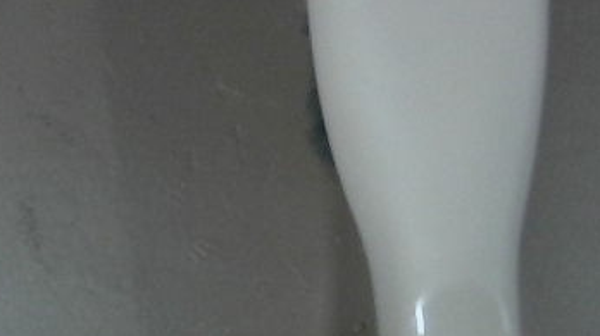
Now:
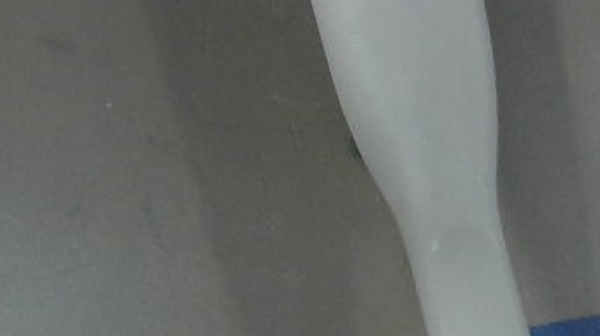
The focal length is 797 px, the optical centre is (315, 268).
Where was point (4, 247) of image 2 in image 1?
out of view
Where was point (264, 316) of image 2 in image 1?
out of view
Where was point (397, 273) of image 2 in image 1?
out of view
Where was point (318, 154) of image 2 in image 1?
[268, 170]
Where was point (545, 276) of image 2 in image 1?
out of view
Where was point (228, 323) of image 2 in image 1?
out of view
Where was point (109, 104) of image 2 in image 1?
out of view
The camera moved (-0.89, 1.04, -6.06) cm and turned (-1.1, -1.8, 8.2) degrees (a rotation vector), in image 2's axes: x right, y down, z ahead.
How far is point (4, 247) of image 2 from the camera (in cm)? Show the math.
Same point in image 1: out of view, so can't triangulate
Depth by eye ≈ 24.1 cm
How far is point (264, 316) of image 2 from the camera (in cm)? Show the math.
Same point in image 1: out of view, so can't triangulate
Depth by eye ≈ 24.9 cm
